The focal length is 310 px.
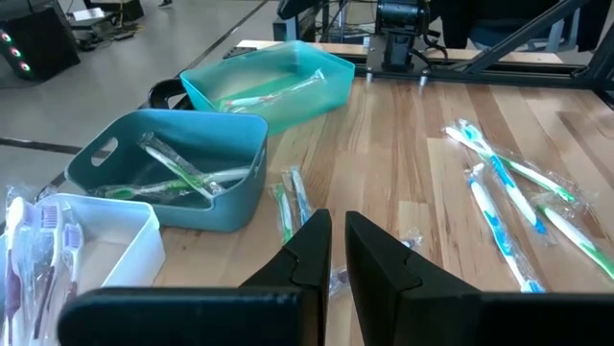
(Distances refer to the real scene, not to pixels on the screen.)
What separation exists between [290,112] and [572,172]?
0.41m

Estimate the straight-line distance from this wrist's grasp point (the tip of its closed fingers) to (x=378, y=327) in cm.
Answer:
4.2

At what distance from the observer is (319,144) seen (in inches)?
18.89

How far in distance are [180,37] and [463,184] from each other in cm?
394.1

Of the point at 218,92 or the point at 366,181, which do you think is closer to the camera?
the point at 366,181

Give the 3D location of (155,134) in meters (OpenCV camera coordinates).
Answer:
(-0.211, -0.057, 0.427)

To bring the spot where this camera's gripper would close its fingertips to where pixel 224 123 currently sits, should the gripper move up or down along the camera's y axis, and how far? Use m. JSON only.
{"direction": "up", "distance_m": 0.087}

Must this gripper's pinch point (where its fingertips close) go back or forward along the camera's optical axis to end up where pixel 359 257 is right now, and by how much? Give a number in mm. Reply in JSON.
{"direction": "back", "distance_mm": 27}

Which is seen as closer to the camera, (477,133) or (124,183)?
(124,183)

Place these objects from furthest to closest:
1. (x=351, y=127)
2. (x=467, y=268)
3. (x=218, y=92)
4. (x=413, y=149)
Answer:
(x=218, y=92)
(x=351, y=127)
(x=413, y=149)
(x=467, y=268)

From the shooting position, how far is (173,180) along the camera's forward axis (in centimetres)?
39.2

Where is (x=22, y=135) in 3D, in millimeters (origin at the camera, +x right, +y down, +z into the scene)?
(-1988, -281, 2133)

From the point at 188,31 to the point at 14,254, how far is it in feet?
13.38

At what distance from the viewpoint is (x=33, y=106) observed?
2442mm

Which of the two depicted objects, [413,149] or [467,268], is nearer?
[467,268]

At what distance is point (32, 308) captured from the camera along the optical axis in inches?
10.00

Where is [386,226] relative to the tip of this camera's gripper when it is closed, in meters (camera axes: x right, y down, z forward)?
(0.079, 0.039, 0.249)

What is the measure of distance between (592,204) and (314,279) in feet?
1.52

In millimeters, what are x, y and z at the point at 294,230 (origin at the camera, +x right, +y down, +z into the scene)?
(-16, 61, 347)

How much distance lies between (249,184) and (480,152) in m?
0.34

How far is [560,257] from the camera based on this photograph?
0.32 metres

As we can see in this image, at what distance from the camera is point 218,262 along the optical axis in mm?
328

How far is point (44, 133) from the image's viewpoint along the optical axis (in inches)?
84.50

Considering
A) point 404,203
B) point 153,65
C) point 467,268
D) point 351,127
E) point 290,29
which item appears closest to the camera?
point 467,268

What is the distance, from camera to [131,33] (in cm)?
368.1

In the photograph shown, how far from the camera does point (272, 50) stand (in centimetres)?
62.8

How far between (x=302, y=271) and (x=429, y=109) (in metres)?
0.55
